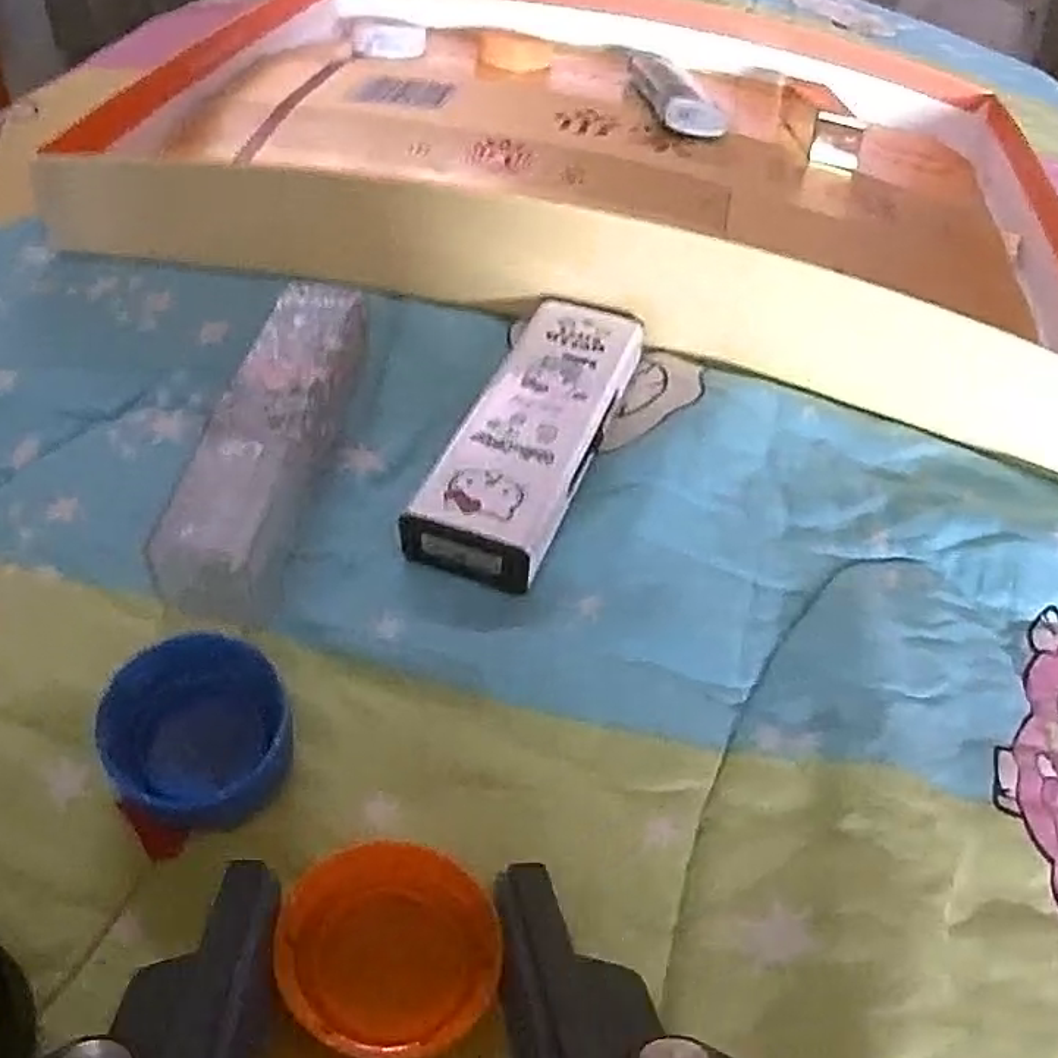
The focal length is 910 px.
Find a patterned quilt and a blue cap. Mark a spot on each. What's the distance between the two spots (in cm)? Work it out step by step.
Patterned quilt: at (923, 677), depth ≈ 14.7 cm
Blue cap: at (195, 732), depth ≈ 14.2 cm
Difference across the image ≈ 13.0 cm
Depth difference = 14.7 - 14.2 = 0.5 cm
Total distance = √(difference across the image² + depth difference²) = √(13.0² + 0.5²) = 13.0 cm
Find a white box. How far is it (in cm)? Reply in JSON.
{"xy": [530, 449], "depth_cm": 16.7}
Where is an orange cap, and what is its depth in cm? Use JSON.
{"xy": [386, 947], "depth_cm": 11.7}
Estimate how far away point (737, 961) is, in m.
0.122
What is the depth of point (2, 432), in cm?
19.0
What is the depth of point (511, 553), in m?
0.155
